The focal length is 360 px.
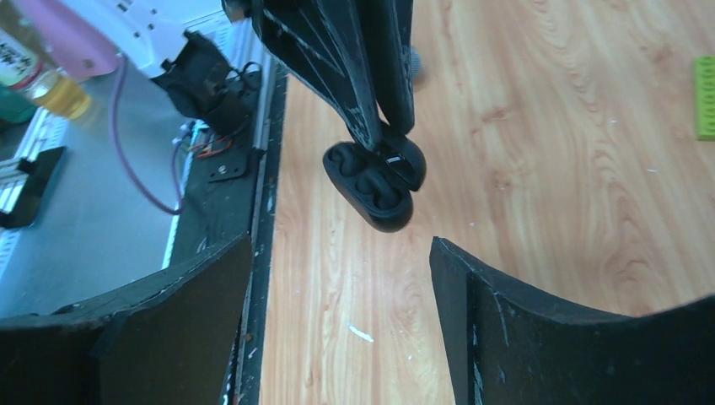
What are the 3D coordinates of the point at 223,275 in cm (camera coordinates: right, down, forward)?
(-4.3, 2.4, 11.7)

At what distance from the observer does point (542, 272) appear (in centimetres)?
33.8

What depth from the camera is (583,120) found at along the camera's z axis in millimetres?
388

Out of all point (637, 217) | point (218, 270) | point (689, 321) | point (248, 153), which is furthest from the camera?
point (248, 153)

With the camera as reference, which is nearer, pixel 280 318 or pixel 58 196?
pixel 280 318

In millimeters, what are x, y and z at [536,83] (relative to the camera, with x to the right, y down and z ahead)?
(216, -139, 426)

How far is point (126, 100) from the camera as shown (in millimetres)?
698

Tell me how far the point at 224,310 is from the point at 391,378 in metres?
0.269

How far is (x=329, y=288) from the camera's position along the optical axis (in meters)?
0.399

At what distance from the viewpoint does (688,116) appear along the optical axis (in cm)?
35.5

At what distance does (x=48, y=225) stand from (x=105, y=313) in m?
0.717

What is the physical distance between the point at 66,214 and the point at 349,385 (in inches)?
22.35

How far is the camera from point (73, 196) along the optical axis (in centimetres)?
62.2

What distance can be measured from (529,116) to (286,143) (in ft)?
1.029

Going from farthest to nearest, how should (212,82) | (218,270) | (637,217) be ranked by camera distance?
(212,82)
(637,217)
(218,270)

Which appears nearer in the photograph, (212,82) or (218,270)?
(218,270)

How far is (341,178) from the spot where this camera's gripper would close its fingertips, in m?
0.049

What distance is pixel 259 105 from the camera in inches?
22.11

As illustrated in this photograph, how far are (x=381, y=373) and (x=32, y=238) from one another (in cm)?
63.7

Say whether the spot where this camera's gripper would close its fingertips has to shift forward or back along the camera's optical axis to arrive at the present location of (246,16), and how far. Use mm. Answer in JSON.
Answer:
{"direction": "forward", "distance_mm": 27}

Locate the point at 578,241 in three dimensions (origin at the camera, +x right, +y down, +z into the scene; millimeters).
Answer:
(212, 39, 339)

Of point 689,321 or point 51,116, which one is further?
point 51,116

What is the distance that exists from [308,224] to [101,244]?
346 mm

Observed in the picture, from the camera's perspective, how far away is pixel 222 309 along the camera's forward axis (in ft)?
0.382

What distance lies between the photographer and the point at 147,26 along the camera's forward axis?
40.1 centimetres

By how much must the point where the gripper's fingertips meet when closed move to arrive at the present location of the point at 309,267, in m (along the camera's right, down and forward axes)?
(-0.045, 0.059, 0.269)

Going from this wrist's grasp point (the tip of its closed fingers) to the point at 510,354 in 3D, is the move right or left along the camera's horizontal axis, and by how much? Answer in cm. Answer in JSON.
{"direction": "right", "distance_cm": 3.7}
